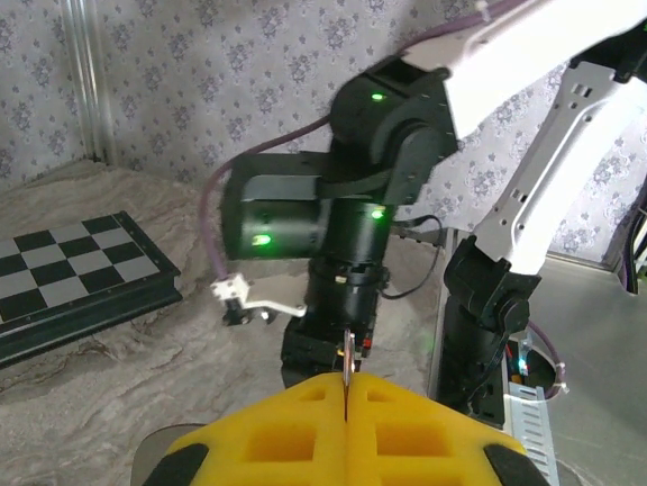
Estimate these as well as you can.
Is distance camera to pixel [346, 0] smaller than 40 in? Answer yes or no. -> Yes.
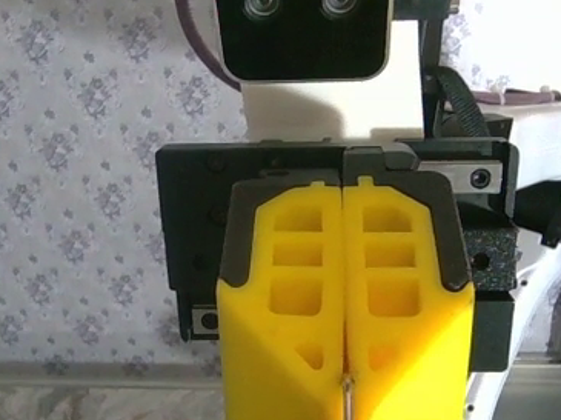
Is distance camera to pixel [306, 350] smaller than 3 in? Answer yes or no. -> No.
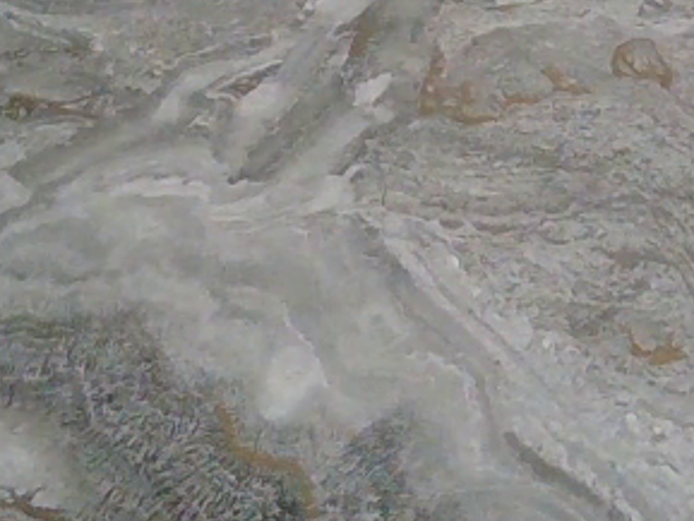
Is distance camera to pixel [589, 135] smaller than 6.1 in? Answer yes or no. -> No.
